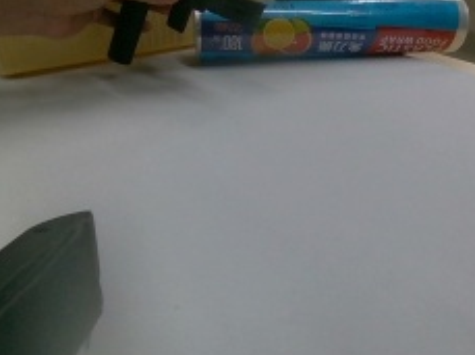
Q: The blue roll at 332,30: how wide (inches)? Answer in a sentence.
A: The real width of the blue roll at 332,30 is roughly 2.3in.
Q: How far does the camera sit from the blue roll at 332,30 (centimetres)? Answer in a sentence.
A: The distance from the camera to the blue roll at 332,30 is 47.8cm.
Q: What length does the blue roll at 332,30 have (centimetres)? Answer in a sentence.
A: The length of the blue roll at 332,30 is about 29.8cm.
